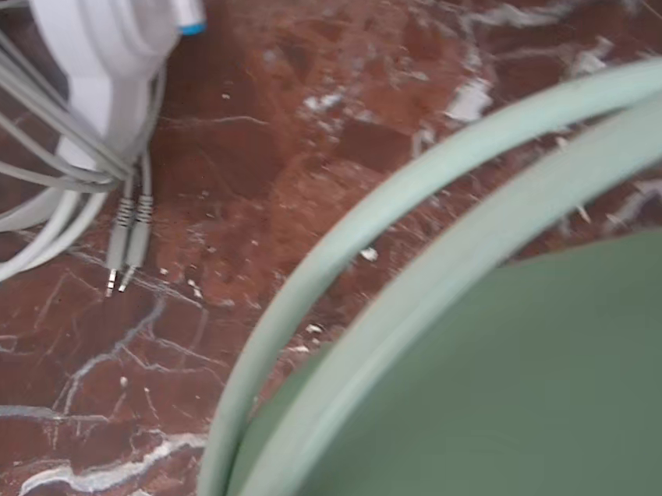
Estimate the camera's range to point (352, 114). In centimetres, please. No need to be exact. 26 centimetres
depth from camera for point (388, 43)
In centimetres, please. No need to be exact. 26 centimetres
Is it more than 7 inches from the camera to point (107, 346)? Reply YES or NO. YES
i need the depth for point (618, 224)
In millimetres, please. 261 millimetres
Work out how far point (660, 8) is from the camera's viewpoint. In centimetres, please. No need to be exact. 27 centimetres
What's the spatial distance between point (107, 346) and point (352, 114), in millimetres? 164 millimetres
